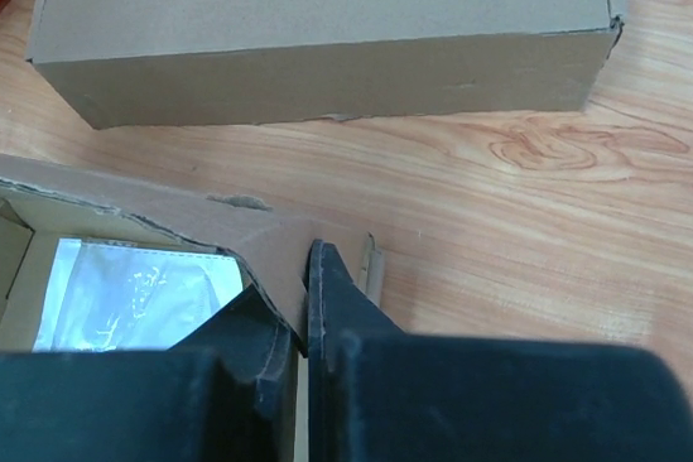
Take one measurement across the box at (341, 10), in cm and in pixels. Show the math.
True size ≈ 26.0 cm
Edge pixels: (35, 10), (625, 10)
Apparent size = 625 - 35 = 590 px
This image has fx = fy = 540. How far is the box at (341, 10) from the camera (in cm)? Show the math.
Distance from the camera = focal length × true size / apparent size = 540 × 26.0 / 590 = 23.8 cm
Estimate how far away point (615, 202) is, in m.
0.237
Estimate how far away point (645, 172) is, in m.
0.237
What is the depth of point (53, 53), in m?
0.255
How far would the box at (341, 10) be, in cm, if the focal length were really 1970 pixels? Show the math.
Distance from the camera = focal length × true size / apparent size = 1970 × 26.0 / 590 = 86.8 cm
